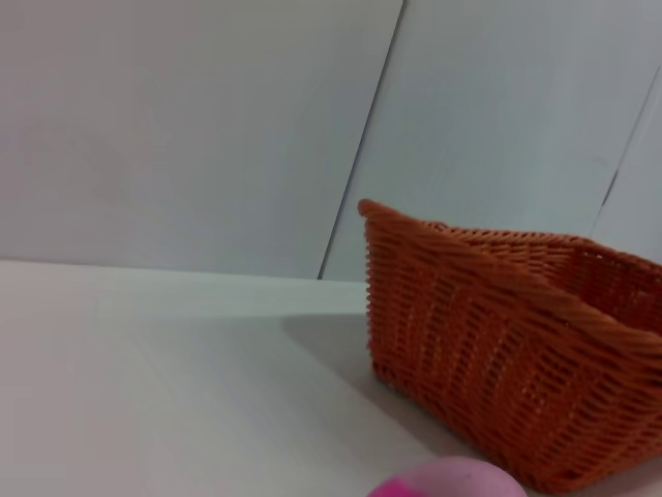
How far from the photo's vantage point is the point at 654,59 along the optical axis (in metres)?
0.70

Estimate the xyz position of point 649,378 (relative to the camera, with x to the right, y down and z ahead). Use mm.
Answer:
(142, 56, 279)

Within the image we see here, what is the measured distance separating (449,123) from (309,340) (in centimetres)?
24.5

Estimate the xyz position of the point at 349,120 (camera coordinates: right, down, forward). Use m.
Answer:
(0.020, -0.106, 0.513)

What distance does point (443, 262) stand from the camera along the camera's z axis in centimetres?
34.8

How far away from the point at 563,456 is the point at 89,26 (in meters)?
0.36

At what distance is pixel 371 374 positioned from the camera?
0.43 metres

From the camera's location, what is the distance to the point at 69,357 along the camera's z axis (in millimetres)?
337

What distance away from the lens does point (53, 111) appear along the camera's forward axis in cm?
38.8

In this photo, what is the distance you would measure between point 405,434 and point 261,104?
25.4cm

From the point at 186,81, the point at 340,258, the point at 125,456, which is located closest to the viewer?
the point at 125,456

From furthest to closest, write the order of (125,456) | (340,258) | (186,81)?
1. (340,258)
2. (186,81)
3. (125,456)

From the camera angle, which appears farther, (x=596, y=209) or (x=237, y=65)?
(x=596, y=209)

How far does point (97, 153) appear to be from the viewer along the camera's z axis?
16.36 inches

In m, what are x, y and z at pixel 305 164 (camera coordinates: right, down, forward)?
(-0.015, -0.071, 0.512)

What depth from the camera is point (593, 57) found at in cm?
63.5

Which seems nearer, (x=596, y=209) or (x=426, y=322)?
(x=426, y=322)

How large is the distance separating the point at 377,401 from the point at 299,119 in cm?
22.4

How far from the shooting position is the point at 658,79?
0.71 meters

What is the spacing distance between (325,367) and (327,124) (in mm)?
198

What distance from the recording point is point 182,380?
1.141ft

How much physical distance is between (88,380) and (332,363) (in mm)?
165
